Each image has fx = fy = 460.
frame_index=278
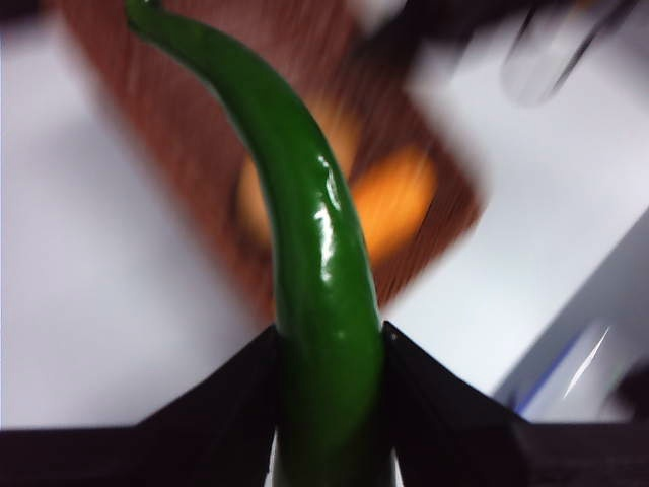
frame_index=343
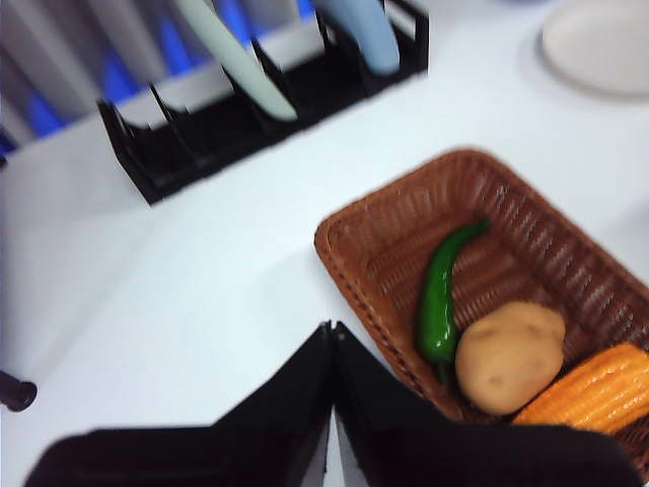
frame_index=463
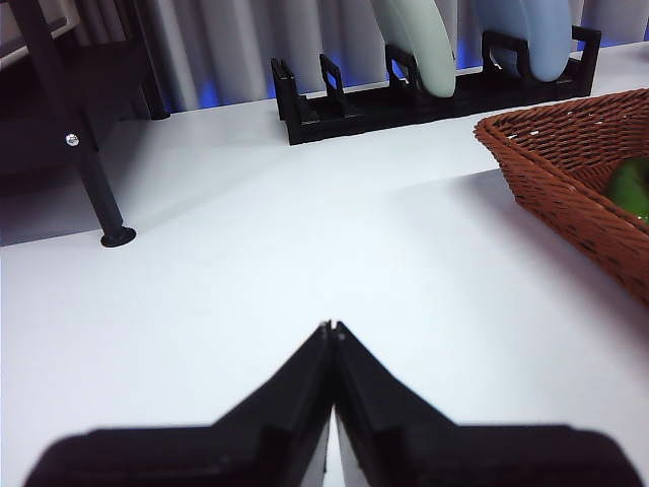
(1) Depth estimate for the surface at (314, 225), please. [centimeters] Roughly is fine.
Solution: 39
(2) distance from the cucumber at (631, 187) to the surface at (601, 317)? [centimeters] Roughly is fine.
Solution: 10
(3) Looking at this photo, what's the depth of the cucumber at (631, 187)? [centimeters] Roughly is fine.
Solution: 31
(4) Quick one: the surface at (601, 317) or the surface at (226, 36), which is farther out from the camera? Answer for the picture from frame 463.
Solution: surface at (226, 36)
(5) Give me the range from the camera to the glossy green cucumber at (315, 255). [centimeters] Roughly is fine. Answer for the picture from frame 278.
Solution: 10
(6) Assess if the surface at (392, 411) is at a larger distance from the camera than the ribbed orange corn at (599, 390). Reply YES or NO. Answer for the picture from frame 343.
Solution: NO
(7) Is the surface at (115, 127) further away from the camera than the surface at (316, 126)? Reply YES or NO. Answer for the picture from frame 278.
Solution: YES
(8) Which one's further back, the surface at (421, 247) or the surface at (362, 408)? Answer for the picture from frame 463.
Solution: surface at (421, 247)
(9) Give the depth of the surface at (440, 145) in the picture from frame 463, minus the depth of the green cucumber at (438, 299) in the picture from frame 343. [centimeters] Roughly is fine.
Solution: 12
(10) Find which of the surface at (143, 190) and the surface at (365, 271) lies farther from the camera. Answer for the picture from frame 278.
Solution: surface at (143, 190)
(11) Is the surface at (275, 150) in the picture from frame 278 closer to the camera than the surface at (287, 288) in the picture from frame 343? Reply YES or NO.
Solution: YES
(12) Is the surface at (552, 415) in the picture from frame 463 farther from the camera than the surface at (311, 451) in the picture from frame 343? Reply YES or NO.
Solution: YES
